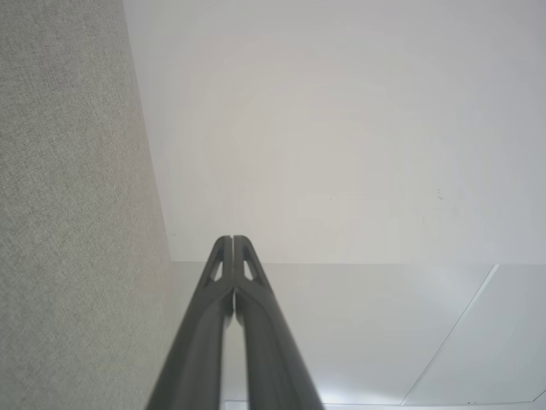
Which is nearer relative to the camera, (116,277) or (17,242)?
(17,242)

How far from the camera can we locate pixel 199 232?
700 millimetres

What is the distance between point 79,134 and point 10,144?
0.223 feet

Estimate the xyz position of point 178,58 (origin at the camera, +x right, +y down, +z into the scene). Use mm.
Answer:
(-173, -271, 489)

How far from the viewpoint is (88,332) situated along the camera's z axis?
0.212 m

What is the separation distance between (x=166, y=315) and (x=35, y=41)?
410mm

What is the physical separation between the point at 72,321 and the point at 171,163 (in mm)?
452

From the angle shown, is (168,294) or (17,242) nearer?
(17,242)

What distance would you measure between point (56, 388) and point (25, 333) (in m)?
0.057

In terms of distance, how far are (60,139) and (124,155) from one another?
0.109 m

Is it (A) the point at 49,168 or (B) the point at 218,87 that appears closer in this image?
(A) the point at 49,168

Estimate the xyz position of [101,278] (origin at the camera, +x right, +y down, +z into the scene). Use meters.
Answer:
(-0.153, 0.067, 0.232)

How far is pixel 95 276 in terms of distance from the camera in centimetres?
22.3

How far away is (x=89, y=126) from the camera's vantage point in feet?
0.721

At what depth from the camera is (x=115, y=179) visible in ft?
0.858

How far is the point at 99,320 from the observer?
22.9cm

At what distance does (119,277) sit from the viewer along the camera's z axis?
26.7cm

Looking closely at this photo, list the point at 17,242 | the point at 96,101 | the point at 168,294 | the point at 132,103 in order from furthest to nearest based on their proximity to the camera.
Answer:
the point at 168,294, the point at 132,103, the point at 96,101, the point at 17,242

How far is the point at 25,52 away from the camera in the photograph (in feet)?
0.490

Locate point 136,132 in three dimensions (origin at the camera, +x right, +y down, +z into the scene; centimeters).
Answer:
(-17.2, -9.2, 33.0)

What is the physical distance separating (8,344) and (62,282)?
0.050 m

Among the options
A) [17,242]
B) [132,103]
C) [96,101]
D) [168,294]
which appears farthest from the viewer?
[168,294]

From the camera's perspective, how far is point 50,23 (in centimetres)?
17.2
